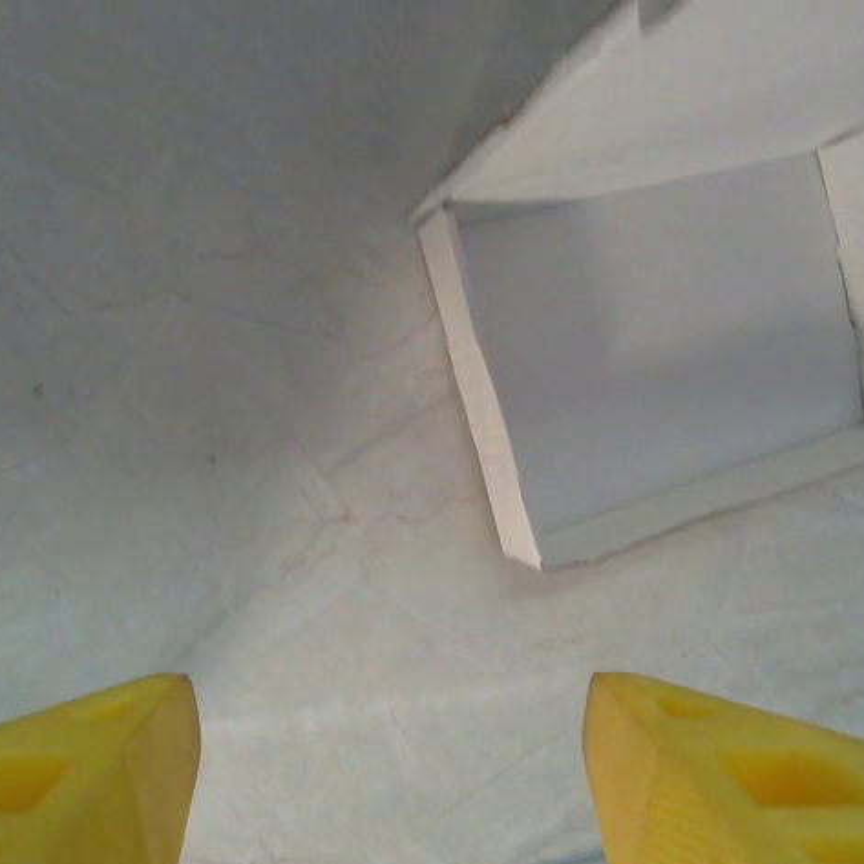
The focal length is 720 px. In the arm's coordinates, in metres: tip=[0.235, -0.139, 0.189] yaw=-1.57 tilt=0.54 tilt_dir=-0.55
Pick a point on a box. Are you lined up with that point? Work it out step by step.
Box: pixel (671, 260)
Spot straight below the gripper: (244, 541)
Offset right in the image ≈ 0.177 m
Offset up in the image ≈ 0.110 m
Image right, in the arm's axes = (cos(yaw), sin(yaw)) = (cos(-1.57), sin(-1.57)) = (0.001, -1.000)
Image up, in the arm's axes = (-sin(yaw), cos(yaw)) = (1.000, 0.001)
Move = offset right × image right + offset up × image up = 0.177 × (0.001, -1.000) + 0.110 × (1.000, 0.001) = (0.110, -0.177) m
New position = tip + move = (0.235, -0.139) + (0.110, -0.177) = (0.345, -0.316) m
Length of the move = √(0.110² + (-0.177)²) = 0.208 m
Lined up (within 0.02 m)? 0.208 ≥ 0.02, so no
